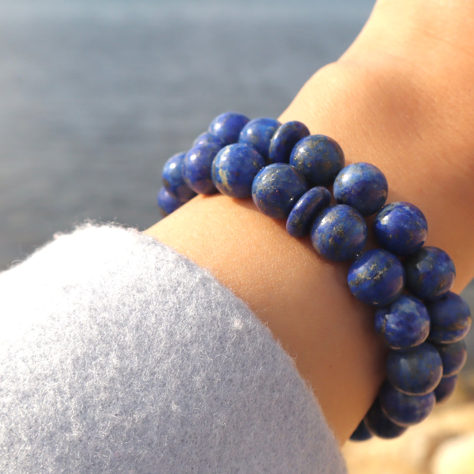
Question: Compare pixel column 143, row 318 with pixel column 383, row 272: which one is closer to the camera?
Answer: The closer one is pixel column 143, row 318.

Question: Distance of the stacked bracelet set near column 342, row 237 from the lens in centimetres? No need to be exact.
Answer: That's 15 centimeters.

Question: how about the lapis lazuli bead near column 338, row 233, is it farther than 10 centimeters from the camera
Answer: Yes.

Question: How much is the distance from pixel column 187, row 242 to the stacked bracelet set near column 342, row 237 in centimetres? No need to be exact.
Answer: Roughly 3 centimeters.

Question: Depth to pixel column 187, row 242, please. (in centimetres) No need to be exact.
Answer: I'd say 15 centimeters.

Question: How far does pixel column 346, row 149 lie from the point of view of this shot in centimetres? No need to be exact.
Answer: I'd say 17 centimeters.

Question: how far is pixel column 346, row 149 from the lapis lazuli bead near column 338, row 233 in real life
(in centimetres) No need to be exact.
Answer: About 2 centimeters.

